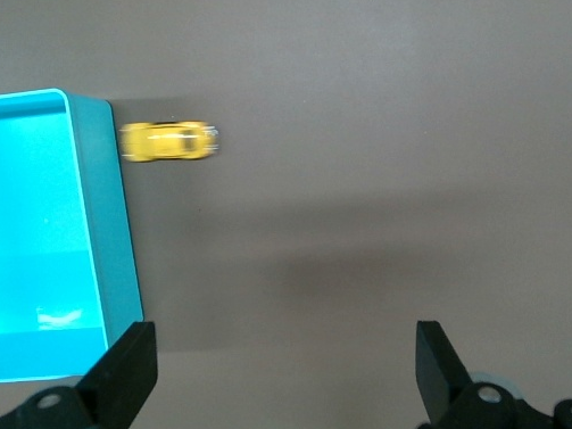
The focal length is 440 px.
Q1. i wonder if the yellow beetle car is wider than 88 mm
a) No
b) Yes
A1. a)

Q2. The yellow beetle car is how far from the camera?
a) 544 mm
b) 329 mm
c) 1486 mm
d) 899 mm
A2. a)

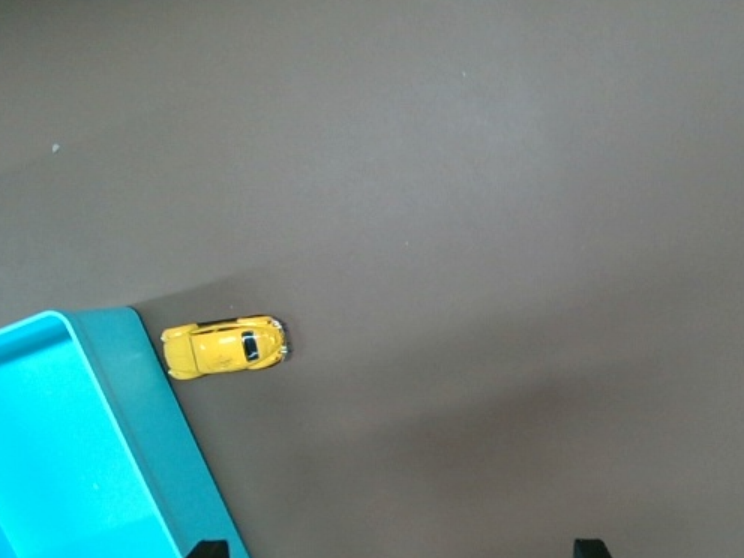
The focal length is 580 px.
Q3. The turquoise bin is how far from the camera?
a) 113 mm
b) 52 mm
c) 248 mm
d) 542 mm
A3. d)

